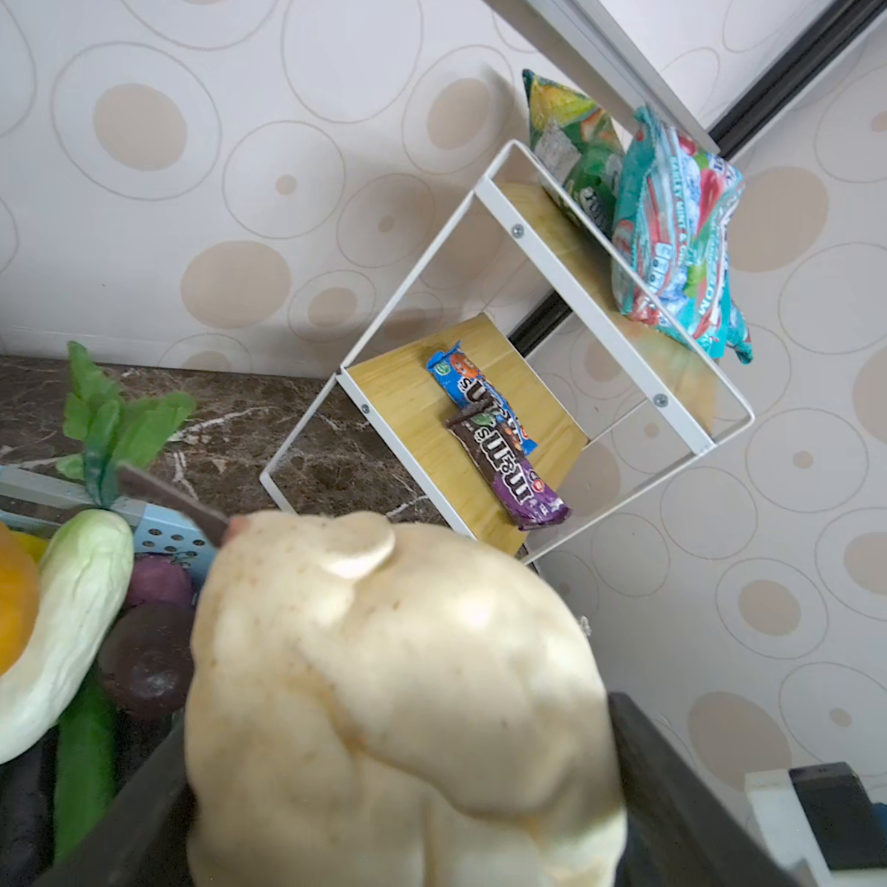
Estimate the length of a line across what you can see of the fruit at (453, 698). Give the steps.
Real span ≈ 6.5 cm
Edge pixels: (188, 698), (607, 698)
Apparent span = 607 − 188 = 419 px
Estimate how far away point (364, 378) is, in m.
0.415
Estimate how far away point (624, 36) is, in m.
0.389
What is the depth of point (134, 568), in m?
0.340
